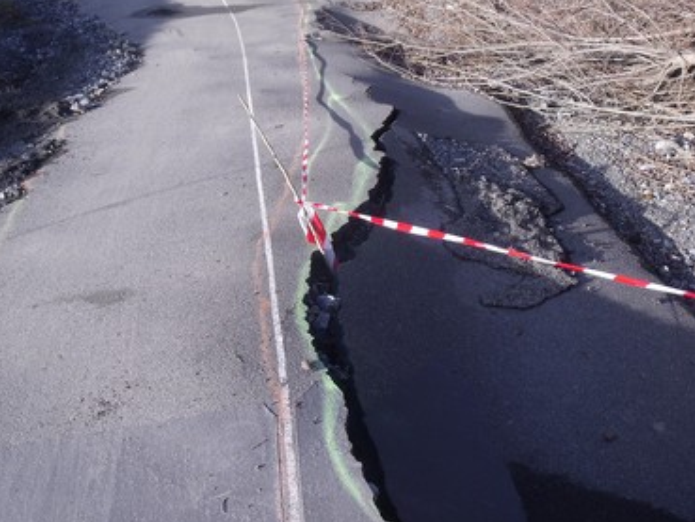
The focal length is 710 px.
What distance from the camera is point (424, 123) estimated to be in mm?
8406

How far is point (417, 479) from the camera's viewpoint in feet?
14.1

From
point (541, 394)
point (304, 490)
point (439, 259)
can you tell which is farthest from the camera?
point (439, 259)

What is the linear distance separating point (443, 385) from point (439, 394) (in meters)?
0.09

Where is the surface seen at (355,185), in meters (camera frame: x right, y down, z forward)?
(0.07, -0.73, 6.89)

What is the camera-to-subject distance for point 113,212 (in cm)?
721

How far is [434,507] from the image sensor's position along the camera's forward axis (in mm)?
4155

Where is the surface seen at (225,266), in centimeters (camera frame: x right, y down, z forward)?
(-104, 5, 603)

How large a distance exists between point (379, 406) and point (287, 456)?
0.80 metres

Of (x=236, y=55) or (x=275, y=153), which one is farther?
(x=236, y=55)

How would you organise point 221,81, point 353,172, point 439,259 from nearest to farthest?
point 439,259
point 353,172
point 221,81

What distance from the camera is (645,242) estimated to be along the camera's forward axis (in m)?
6.54

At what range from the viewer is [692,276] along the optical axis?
19.9 feet

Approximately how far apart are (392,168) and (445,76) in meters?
3.33

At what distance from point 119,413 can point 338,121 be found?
182 inches

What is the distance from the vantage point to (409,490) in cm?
422

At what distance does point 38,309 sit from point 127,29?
10.2 meters

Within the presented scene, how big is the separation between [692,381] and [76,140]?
7591 millimetres

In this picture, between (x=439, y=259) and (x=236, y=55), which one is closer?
(x=439, y=259)

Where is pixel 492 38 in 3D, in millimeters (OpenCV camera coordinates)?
(2048, -3153, 10102)

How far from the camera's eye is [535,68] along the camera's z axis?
30.2ft

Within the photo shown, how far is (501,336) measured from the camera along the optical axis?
17.4 ft

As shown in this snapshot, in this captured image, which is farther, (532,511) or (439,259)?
(439,259)
